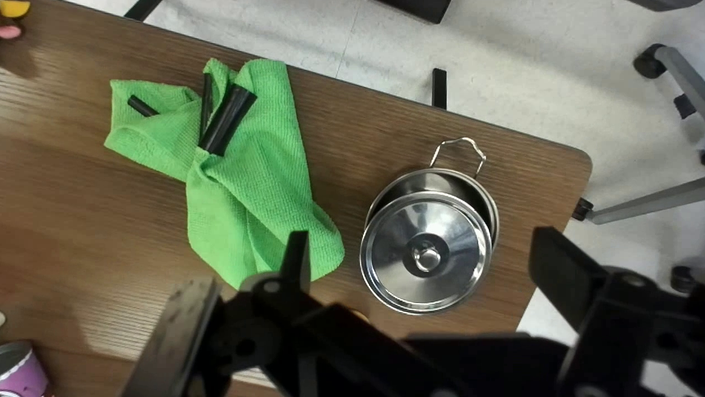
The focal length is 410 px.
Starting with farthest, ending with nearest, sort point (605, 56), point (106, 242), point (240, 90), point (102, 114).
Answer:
point (605, 56) → point (106, 242) → point (102, 114) → point (240, 90)

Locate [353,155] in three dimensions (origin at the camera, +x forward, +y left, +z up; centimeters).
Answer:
(31.8, 0.0, 3.4)

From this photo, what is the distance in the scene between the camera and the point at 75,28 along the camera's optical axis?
0.293m

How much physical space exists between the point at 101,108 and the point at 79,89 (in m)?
0.020

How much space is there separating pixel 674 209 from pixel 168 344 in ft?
4.407

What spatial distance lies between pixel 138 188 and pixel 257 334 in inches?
10.48

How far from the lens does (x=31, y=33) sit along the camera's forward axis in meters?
0.293

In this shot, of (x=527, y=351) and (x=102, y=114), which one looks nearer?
(x=527, y=351)

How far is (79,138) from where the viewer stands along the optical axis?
0.310 m

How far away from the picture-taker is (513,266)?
13.50 inches

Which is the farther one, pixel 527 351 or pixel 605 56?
pixel 605 56

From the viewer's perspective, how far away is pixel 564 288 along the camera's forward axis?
12.9cm

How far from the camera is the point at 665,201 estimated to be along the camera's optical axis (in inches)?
33.97

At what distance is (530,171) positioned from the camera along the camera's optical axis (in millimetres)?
321

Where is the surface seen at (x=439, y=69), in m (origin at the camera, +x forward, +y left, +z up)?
(0.995, -0.211, 0.315)

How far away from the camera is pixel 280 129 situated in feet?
0.975

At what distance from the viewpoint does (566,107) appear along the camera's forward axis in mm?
1016

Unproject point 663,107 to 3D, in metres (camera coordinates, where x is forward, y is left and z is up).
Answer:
(1.013, -0.771, 0.227)

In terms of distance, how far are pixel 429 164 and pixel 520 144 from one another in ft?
0.235

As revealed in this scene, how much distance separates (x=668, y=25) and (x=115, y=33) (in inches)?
45.88

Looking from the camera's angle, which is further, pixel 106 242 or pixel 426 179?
pixel 106 242

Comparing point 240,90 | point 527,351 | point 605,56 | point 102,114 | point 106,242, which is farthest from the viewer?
point 605,56

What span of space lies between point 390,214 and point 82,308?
27.7 cm
